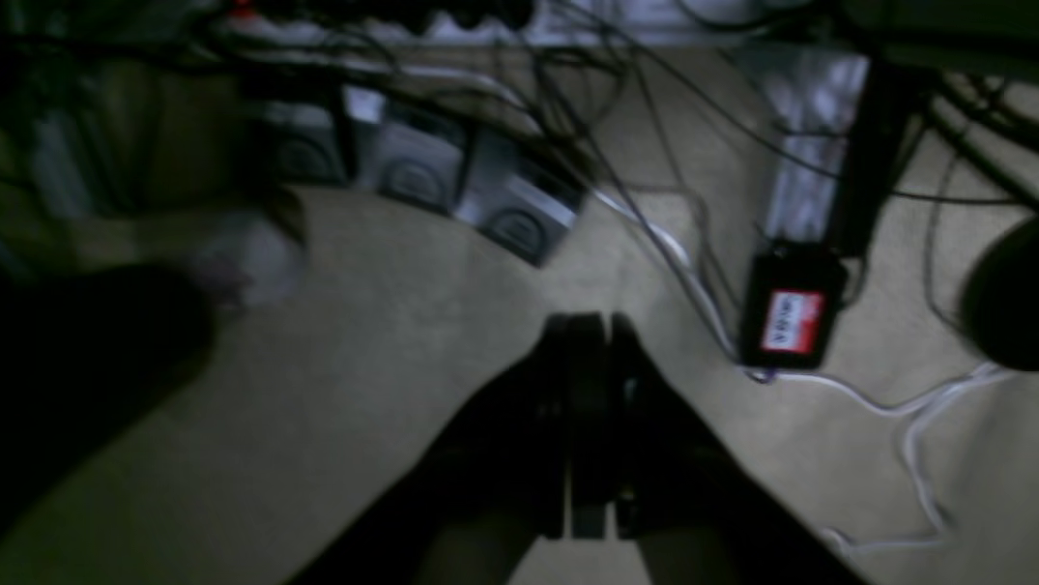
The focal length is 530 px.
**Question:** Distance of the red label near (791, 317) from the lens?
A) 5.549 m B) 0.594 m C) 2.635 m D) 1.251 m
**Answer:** B

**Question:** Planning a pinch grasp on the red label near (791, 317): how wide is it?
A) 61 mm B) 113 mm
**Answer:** A

